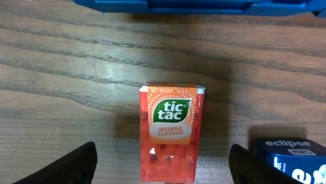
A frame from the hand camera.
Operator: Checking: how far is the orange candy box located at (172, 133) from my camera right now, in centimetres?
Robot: 10.0 centimeters
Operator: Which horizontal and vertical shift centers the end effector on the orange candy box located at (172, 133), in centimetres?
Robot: right 0.7 centimeters, then up 0.8 centimeters
